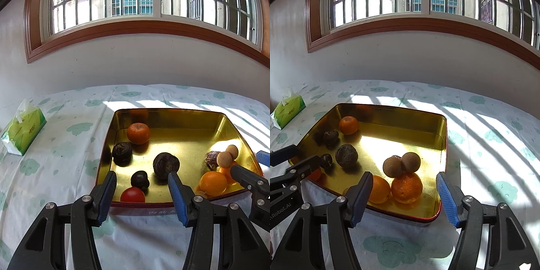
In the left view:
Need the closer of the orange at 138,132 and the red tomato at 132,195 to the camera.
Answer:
the red tomato
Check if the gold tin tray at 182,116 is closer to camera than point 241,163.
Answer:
no
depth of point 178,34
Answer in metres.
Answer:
0.407 m
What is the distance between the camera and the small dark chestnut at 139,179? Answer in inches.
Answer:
6.3 in
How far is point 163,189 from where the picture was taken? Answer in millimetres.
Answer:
166 mm
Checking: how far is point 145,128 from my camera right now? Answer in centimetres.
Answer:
22.4 cm
